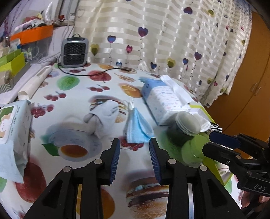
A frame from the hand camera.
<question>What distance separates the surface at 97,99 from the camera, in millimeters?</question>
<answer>275</answer>
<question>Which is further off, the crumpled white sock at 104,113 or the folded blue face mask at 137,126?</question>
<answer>folded blue face mask</answer>
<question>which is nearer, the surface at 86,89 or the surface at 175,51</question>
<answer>surface at 86,89</answer>
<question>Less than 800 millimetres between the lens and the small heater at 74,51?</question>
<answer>Yes</answer>
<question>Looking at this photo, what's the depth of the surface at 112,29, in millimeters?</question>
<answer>436</answer>
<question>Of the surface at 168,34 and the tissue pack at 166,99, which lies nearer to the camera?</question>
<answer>tissue pack at 166,99</answer>
